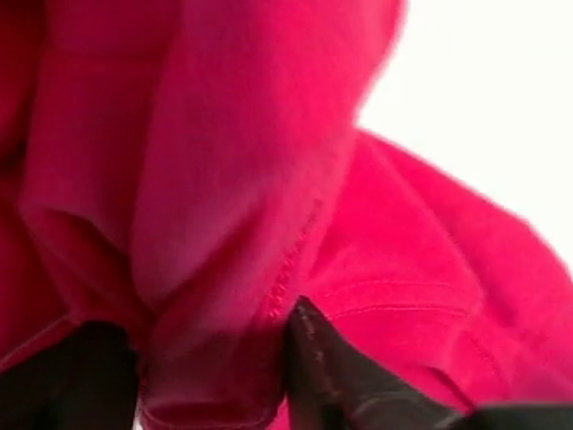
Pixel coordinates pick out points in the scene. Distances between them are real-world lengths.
Q1. How far is it from the spot at 516,377 over to the spot at 280,32?
A1. around 21.4 centimetres

Q2. Find the depth of the spot at 98,119.
A2. around 11.0 centimetres

Q3. How much distance separates the camera from the spot at 565,66?
A3. around 26.3 centimetres

Q4. Tell me the distance from the camera to the spot at 516,377.
A4. around 26.2 centimetres

Q5. Tell me whether the spot at 180,29 is closer to the camera than the spot at 416,108.
A5. yes

Q6. I want to know how far the spot at 180,29 is from the spot at 565,66.
A6. around 21.2 centimetres

Q7. At what distance from the camera does the spot at 135,74 appear?
A7. around 10.8 centimetres

Q8. How far is the spot at 416,108 to the spot at 98,119?
A8. around 13.8 centimetres

